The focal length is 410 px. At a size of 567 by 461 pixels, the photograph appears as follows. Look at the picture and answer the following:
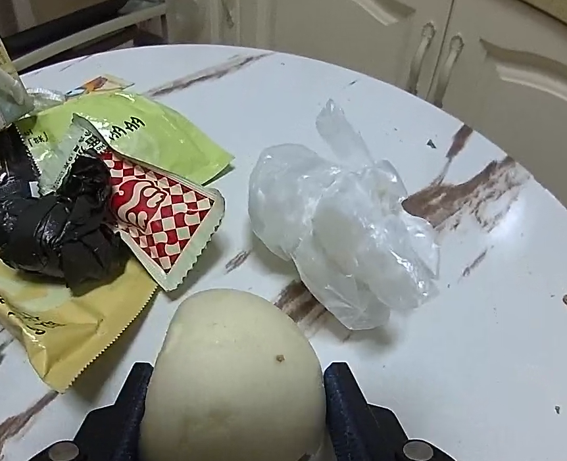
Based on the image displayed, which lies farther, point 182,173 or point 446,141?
point 446,141

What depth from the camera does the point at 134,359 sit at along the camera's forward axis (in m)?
0.13

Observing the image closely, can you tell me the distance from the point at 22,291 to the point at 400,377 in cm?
13.9

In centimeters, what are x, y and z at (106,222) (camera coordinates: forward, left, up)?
(13.8, 6.4, 0.4)

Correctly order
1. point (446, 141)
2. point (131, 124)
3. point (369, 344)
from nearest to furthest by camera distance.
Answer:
1. point (369, 344)
2. point (131, 124)
3. point (446, 141)

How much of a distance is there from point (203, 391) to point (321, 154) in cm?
15.1

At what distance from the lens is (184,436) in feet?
0.27

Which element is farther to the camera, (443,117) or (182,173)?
(443,117)

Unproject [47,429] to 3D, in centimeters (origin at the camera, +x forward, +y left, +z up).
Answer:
(10.6, 7.7, -6.5)

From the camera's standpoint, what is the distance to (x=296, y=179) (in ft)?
0.43

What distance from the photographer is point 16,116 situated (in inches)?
5.67

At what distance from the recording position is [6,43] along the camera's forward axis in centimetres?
57.8

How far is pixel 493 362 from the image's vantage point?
137mm

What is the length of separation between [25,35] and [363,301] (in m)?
0.80

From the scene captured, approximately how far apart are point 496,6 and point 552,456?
53.8 cm

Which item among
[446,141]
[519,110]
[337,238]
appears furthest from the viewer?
[519,110]

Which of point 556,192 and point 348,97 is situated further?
point 556,192

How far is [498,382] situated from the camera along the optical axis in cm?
13.2

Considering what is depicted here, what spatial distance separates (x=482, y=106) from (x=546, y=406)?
0.52 metres

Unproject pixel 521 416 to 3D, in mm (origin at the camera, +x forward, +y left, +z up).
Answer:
(122, -92, -66)

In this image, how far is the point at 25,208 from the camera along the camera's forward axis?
122 mm

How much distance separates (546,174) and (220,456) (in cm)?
61.1

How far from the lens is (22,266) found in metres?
0.12
